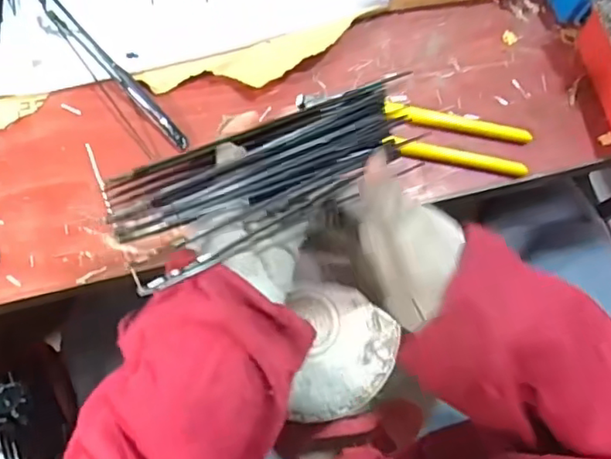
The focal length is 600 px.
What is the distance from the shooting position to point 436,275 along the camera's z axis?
354 millimetres

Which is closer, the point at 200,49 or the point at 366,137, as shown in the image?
the point at 366,137

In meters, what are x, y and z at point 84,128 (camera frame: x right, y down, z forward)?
(-0.196, -0.089, 0.513)

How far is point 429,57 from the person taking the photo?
1.782ft

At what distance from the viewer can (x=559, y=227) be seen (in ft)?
2.248

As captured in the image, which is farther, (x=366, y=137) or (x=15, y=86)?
(x=15, y=86)

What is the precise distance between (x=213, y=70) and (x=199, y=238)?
22.4cm

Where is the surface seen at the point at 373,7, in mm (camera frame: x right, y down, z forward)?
(60, -199, 534)

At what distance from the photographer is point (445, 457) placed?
1.734ft

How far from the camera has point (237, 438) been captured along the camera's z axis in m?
0.357

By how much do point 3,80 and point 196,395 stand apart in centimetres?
36.0

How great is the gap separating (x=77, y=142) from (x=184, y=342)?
264 mm

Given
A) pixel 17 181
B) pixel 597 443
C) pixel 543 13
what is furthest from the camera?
pixel 543 13

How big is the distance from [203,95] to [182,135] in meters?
0.043

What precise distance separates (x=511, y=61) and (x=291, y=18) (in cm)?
20.0

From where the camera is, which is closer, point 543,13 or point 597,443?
point 597,443

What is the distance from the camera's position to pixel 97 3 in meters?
0.542

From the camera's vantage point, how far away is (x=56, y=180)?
1.651 ft

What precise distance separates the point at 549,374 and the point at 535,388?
0.054ft

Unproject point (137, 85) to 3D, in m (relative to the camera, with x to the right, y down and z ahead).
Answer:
(-0.150, -0.128, 0.517)

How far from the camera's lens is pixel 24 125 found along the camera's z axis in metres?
0.515

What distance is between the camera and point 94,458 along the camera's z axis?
1.119 feet

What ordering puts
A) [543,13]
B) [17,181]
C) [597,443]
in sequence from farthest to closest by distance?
1. [543,13]
2. [17,181]
3. [597,443]
